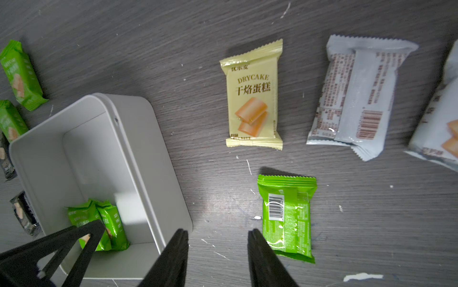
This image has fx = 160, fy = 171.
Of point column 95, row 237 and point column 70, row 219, point column 70, row 219 is lower.
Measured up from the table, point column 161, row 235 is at 5.8 centimeters.
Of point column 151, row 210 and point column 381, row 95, point column 151, row 210 is higher.
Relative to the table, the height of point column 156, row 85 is 0.0 centimeters.
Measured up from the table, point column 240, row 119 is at 1.5 centimeters.
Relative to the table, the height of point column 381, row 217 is 0.0 centimeters.
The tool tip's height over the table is 8.9 centimeters.
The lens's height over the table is 16.8 centimeters.
